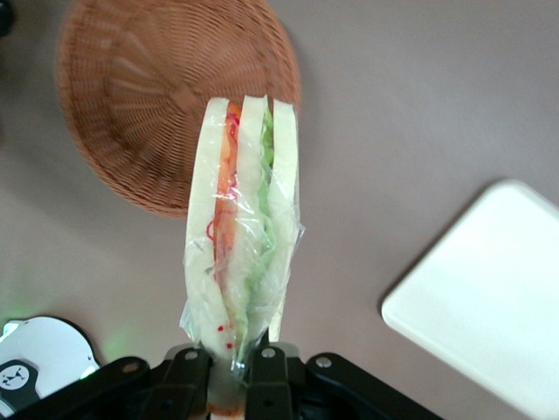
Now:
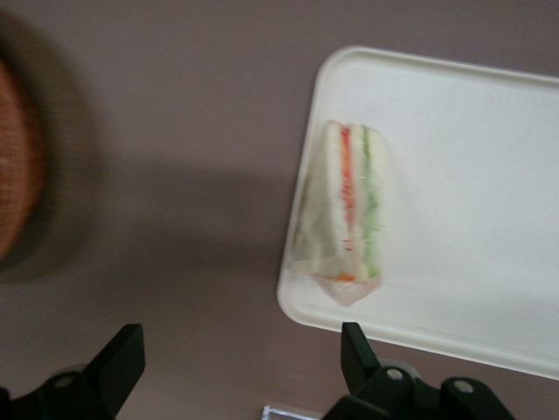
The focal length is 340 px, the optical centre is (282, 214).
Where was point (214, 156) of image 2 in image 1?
[392, 201]
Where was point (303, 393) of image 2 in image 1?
[362, 361]
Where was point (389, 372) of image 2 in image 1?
on the gripper
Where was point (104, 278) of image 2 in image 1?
hidden
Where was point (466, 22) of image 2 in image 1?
out of view
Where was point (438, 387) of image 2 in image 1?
on the gripper
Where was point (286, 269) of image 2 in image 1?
[397, 286]
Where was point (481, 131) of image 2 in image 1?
out of view
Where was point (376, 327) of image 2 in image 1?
[432, 340]
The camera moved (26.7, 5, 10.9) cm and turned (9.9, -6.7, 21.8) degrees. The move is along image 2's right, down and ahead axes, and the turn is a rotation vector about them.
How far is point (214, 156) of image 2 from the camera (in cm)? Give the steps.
In image 1: (392, 201)
Lens distortion: small
Without the rotation = (392, 201) rotated by (-9.9, 6.7, -21.8) degrees = (434, 210)
Disparity in x = 434 - 214 = 220 px
Pixels from centre = 434 - 282 = 152 px
Depth = (focal length × move right - pixels from centre × move ahead) / disparity = (340 × 26.7 - 152 × 10.9) / 220 = (9078 - 1656.8) / 220 = 7421.2 / 220 = 33.7 cm
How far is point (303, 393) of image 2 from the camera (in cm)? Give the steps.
In image 1: (362, 361)
Lens distortion: small
Without the rotation = (362, 361) rotated by (-9.9, 6.7, -21.8) degrees = (483, 389)
Disparity in x = 483 - 303 = 180 px
Pixels from centre = 483 - 282 = 201 px
Depth = (focal length × move right - pixels from centre × move ahead) / disparity = (340 × 26.7 - 201 × 10.9) / 180 = (9078 - 2190.9) / 180 = 6887.1 / 180 = 38.3 cm
